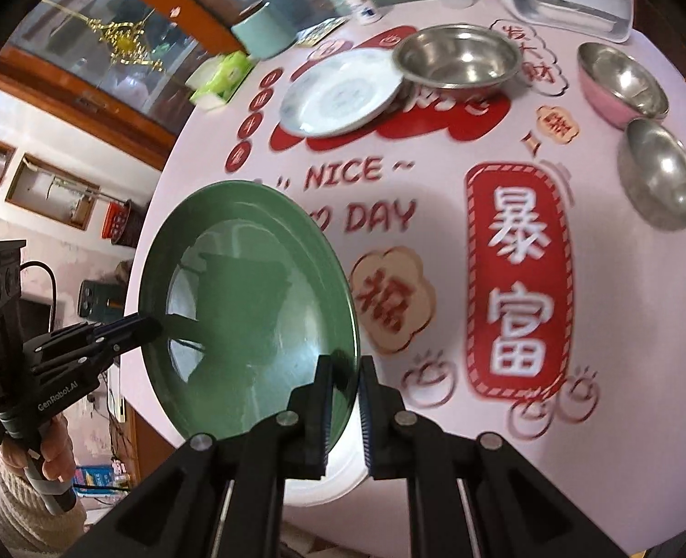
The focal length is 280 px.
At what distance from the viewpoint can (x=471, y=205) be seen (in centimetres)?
22.4

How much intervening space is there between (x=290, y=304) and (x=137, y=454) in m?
1.605

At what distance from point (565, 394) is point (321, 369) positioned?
0.197m

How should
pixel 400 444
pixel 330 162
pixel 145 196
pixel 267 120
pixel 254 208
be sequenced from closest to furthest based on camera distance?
pixel 400 444 → pixel 254 208 → pixel 330 162 → pixel 267 120 → pixel 145 196

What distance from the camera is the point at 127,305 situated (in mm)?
470

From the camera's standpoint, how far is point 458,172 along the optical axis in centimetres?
23.6

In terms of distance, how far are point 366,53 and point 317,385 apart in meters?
0.415

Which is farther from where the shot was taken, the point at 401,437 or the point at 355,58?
the point at 355,58

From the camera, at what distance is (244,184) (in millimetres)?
139

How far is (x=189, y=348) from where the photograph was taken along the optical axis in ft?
0.564

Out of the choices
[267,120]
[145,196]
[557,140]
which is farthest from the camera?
[145,196]

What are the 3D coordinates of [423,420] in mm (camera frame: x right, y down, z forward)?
(24, 42, 74)

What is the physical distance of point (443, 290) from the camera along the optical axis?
8.65 inches

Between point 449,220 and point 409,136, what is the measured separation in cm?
11.0

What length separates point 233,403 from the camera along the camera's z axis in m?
0.155

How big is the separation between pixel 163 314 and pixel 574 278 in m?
0.327

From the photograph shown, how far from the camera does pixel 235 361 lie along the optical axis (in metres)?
0.159

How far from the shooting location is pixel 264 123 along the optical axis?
38.7 cm

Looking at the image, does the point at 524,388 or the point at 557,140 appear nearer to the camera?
the point at 524,388

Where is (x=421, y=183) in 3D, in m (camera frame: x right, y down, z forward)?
(0.074, -0.091, 0.250)

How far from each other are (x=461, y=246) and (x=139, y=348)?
54.1 cm

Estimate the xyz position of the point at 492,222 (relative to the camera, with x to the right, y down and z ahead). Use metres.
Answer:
(0.128, -0.049, 0.213)

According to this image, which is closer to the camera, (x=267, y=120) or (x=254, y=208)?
(x=254, y=208)
